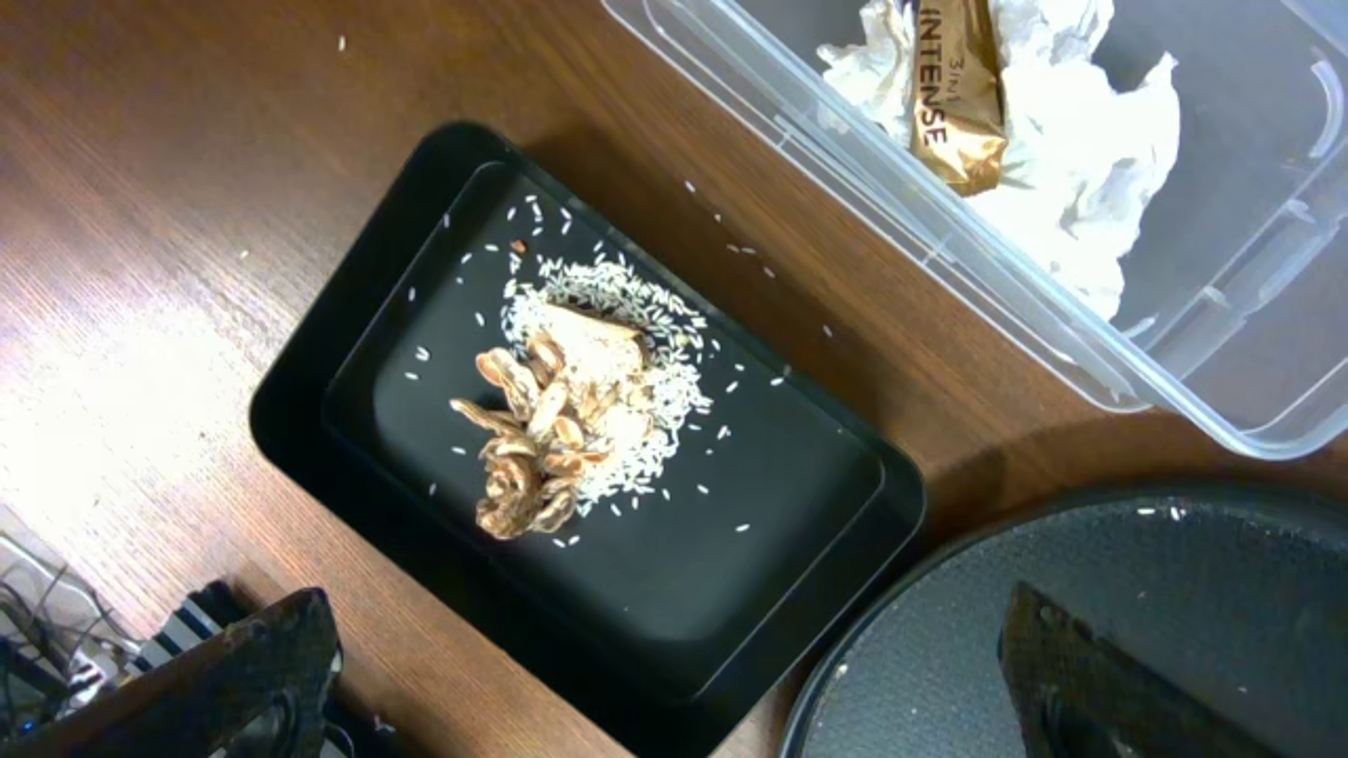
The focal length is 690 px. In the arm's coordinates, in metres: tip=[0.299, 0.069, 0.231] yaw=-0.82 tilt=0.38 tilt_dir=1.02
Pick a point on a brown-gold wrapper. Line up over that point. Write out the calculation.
Brown-gold wrapper: at (957, 72)
Spot straight below the gripper: (726, 408)
Offset right in the picture ≈ 0.091 m
Offset up in the picture ≈ 0.143 m
Picture right, in the arm's axes = (cos(yaw), sin(yaw)) = (cos(-0.82), sin(-0.82)) = (0.682, -0.731)
Picture up, in the arm's axes = (-sin(yaw), cos(yaw)) = (0.731, 0.682)
Move = offset right · picture right + offset up · picture up = 0.091 · (0.682, -0.731) + 0.143 · (0.731, 0.682) = (0.167, 0.031) m
Target = tip + move = (0.299, 0.069) + (0.167, 0.031) = (0.466, 0.100) m
Distance to move = √(0.167² + 0.031²) = 0.170 m
Already lined up (within 0.02 m)? 0.170 ≥ 0.02, so no
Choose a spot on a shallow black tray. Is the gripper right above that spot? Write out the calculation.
Shallow black tray: at (662, 617)
Spot straight below the gripper: (726, 408)
Offset right in the picture ≈ -0.030 m
Offset up in the picture ≈ -0.109 m
Picture right, in the arm's axes = (cos(yaw), sin(yaw)) = (cos(-0.82), sin(-0.82)) = (0.682, -0.731)
Picture up, in the arm's axes = (-sin(yaw), cos(yaw)) = (0.731, 0.682)
Move = offset right · picture right + offset up · picture up = -0.030 · (0.682, -0.731) + (-0.109) · (0.731, 0.682) = (-0.100, -0.052) m
Target = tip + move = (0.299, 0.069) + (-0.100, -0.052) = (0.199, 0.017) m
Distance to move = √((-0.100)² + (-0.052)²) = 0.113 m
Lined up (within 0.02 m)? 0.113 ≥ 0.02, so no
